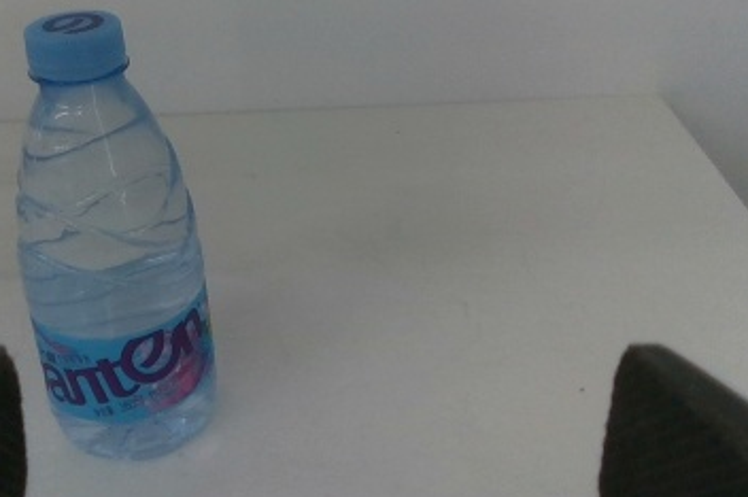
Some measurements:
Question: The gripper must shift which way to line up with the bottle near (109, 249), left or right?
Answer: Left.

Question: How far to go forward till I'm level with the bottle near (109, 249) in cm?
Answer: Roughly 19.3cm.

